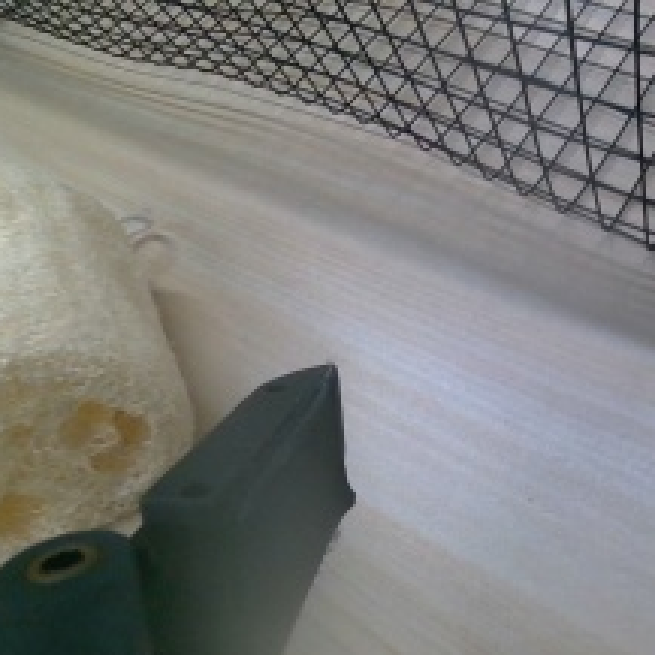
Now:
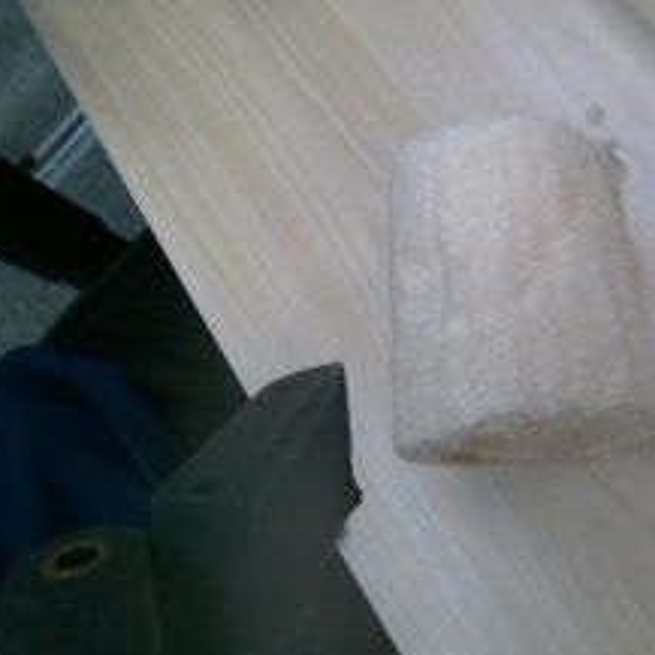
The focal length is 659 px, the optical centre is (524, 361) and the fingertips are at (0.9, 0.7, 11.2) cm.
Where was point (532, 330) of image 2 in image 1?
out of view
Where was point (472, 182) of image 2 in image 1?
out of view
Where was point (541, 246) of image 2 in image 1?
out of view
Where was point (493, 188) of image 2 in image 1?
out of view
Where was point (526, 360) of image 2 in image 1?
out of view
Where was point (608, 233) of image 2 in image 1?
[59, 229]
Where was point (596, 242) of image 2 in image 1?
[40, 234]
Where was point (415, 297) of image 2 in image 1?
out of view
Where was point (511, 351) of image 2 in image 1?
out of view
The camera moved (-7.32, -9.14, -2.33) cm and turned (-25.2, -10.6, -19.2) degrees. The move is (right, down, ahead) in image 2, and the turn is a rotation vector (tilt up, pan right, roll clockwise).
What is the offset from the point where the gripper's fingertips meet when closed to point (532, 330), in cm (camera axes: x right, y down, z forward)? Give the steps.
Same point in image 1: out of view, so can't triangulate
Depth by eye ≈ 13.9 cm
Right of the camera = (x - centre x) × depth / focal length = (532 - 524) × 13.9 / 659 = 0.2 cm
Down from the camera = (y - centre y) × depth / focal length = (330 - 361) × 13.9 / 659 = -0.7 cm
From the fingertips = (right, down, depth) - fingertips = (0.2, -0.7, 13.9) - (0.9, 0.7, 11.2) = (-0.7, -1.4, 2.7) cm
Would closing now pinch that exact spot? no
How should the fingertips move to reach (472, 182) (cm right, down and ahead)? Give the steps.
Same point in image 1: out of view, so can't triangulate
Depth by eye ≈ 15.1 cm
Right of the camera = (x - centre x) × depth / focal length = (472 - 524) × 15.1 / 659 = -1.2 cm
Down from the camera = (y - centre y) × depth / focal length = (182 - 361) × 15.1 / 659 = -4.1 cm
From the fingertips = (right, down, depth) - fingertips = (-1.2, -4.1, 15.1) - (0.9, 0.7, 11.2) = (-2.1, -4.8, 3.9) cm
Would closing now pinch that exact spot? no
